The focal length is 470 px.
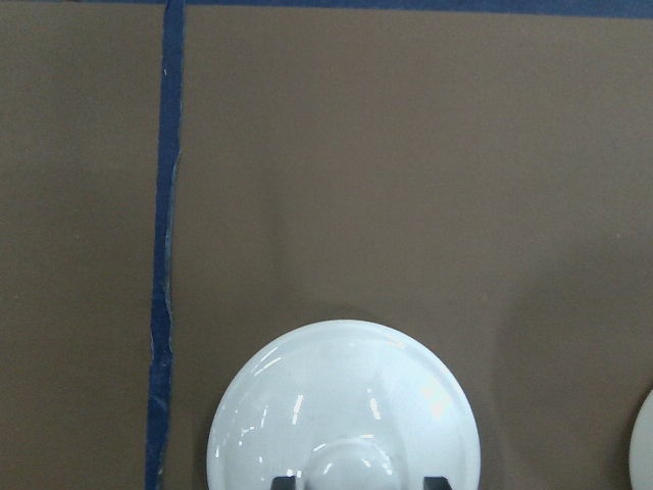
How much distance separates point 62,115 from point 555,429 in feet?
0.834

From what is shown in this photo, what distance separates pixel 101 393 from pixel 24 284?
57 millimetres

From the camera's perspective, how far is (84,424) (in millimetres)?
201

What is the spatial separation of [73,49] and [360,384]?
19.2 centimetres

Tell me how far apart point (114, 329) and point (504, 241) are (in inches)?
6.76

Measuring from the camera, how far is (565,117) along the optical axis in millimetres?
211

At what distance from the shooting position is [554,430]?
0.672 feet

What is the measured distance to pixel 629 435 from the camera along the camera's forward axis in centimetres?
20.6

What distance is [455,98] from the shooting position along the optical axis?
210mm

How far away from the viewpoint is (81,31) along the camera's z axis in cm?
20.9

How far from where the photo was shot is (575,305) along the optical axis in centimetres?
20.9

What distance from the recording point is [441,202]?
0.207m

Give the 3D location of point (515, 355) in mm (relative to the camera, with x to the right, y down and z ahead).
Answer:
(82, 47, 206)

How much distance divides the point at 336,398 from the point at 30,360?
0.131 m

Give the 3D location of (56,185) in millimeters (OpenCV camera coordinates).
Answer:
(-117, -27, 204)

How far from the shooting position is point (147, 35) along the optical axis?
21.1 centimetres

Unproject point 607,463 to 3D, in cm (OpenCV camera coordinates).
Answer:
(12.2, 9.4, 20.4)

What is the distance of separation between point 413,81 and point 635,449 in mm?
185
